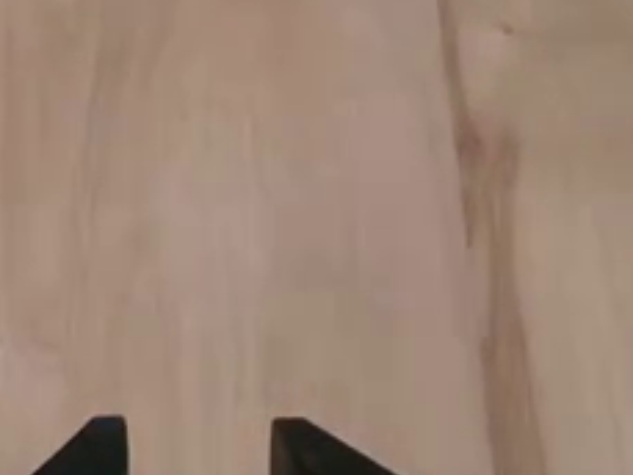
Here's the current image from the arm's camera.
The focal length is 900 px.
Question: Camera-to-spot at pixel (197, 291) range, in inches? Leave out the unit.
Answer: 8.7

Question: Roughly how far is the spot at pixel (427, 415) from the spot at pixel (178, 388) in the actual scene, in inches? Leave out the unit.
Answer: 2.2

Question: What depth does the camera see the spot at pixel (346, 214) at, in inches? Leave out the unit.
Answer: 9.0

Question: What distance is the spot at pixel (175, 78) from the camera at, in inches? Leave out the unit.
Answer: 10.0

